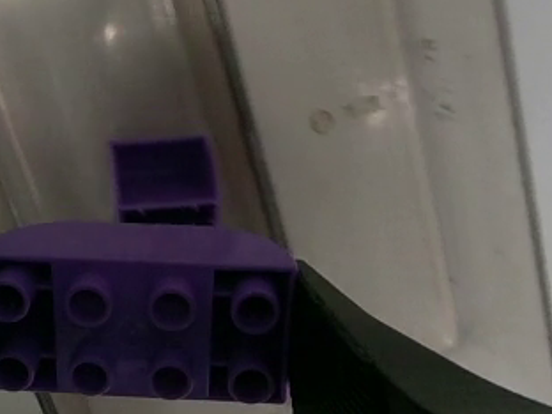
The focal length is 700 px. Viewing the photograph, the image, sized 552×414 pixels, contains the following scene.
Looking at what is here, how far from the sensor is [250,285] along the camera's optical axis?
0.428ft

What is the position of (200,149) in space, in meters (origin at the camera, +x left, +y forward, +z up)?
(0.023, 0.211, 0.018)

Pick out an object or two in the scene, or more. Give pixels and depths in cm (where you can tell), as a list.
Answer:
- clear tray (379, 75)
- purple brick (135, 319): 12.9 cm

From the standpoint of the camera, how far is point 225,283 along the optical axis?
0.439ft

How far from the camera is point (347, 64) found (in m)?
0.253

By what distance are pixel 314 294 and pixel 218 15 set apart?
10.1 centimetres

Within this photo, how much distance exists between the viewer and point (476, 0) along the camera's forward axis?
0.708 feet

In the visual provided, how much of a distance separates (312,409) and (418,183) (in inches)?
6.56

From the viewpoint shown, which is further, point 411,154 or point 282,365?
point 411,154

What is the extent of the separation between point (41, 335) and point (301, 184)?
146 mm

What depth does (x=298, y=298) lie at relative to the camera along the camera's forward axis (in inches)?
5.18

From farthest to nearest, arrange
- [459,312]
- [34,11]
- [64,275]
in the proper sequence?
[459,312]
[34,11]
[64,275]

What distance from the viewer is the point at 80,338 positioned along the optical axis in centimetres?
12.9

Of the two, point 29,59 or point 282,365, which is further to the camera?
point 29,59

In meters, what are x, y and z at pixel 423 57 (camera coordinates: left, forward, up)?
(-0.051, 0.250, 0.052)

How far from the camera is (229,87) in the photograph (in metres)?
0.241

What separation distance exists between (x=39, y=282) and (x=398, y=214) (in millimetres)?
175

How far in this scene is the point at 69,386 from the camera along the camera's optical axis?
12.9 centimetres
